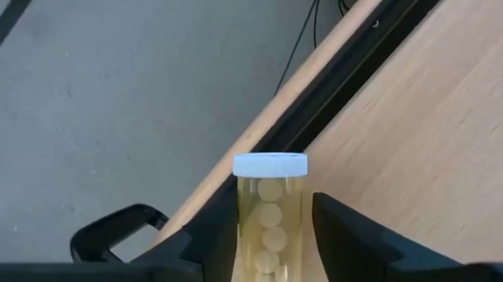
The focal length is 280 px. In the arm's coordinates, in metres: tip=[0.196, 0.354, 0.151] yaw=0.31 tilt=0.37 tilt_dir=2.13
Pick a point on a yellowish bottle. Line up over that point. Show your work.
Yellowish bottle: pixel (269, 229)
Spot straight below the gripper: (276, 209)
Offset right in the image: about -0.002 m
Offset up in the image: about -0.004 m
Image right, in the arm's axes = (cos(yaw), sin(yaw)) = (cos(0.31), sin(0.31)) = (0.952, 0.305)
Image up, in the arm's axes = (-sin(yaw), cos(yaw)) = (-0.305, 0.952)
Move = offset right * image right + offset up * image up = -0.002 * (0.952, 0.305) + (-0.004) * (-0.305, 0.952) = (-0.001, -0.004) m
New position = tip + move = (0.196, 0.354) + (-0.001, -0.004) = (0.195, 0.350) m
Length of the move = sqrt((-0.001)^2 + (-0.004)^2) = 0.004 m
Lined up before moving (within 0.02 m)? 0.004 < 0.02, so yes
